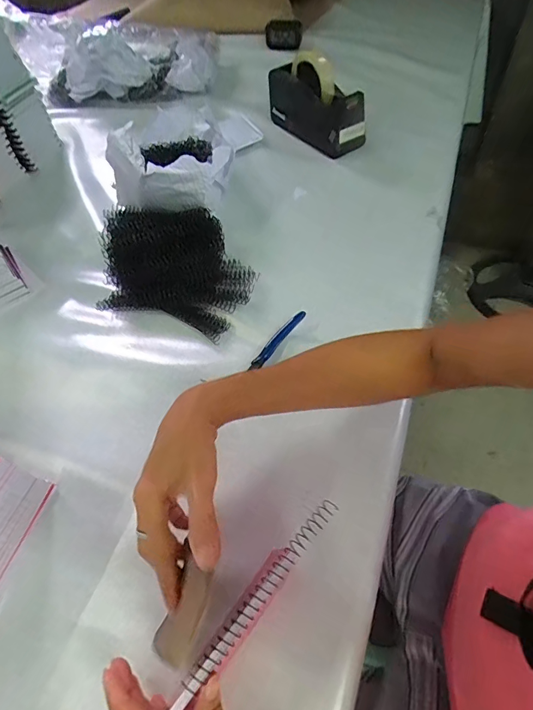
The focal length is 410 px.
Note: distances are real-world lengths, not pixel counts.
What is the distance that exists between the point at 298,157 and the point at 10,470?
691mm

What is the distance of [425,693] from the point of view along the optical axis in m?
0.429

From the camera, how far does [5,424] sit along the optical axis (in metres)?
0.471

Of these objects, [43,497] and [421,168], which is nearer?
[43,497]

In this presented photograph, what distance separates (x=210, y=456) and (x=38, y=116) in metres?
0.816

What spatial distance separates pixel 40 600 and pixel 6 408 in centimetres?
22.2

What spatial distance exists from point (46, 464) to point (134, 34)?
0.930m

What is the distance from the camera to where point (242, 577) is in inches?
14.69

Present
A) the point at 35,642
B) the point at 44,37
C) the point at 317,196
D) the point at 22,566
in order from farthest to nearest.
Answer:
the point at 44,37
the point at 317,196
the point at 22,566
the point at 35,642

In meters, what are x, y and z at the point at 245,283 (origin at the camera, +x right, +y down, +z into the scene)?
(-0.028, -0.095, 0.547)

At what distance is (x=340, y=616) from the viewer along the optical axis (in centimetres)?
33.9

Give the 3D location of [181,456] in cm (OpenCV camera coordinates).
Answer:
(-6.3, 7.5, 30.4)

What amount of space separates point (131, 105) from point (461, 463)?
1362 mm

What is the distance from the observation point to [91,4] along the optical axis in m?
1.546

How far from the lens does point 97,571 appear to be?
371 millimetres

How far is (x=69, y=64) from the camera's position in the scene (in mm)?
909

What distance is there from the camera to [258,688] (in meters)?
0.311

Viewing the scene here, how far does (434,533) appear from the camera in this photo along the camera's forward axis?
19.93 inches

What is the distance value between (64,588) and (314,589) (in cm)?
22.2

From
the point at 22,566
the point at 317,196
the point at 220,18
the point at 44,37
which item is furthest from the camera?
the point at 220,18

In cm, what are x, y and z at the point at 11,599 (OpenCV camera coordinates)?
(-22.7, 21.7, 36.5)

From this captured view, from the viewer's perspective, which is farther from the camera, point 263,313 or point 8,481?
point 263,313

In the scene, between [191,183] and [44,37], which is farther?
[44,37]
